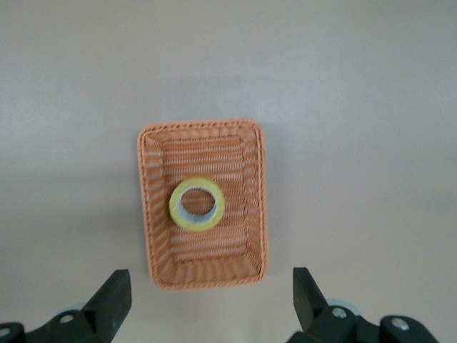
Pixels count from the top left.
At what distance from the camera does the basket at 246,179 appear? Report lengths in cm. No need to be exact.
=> 59 centimeters
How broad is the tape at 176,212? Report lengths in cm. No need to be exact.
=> 12 centimeters
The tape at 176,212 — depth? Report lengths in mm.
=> 574 millimeters
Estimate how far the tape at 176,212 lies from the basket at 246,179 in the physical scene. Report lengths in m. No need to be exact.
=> 0.16 meters
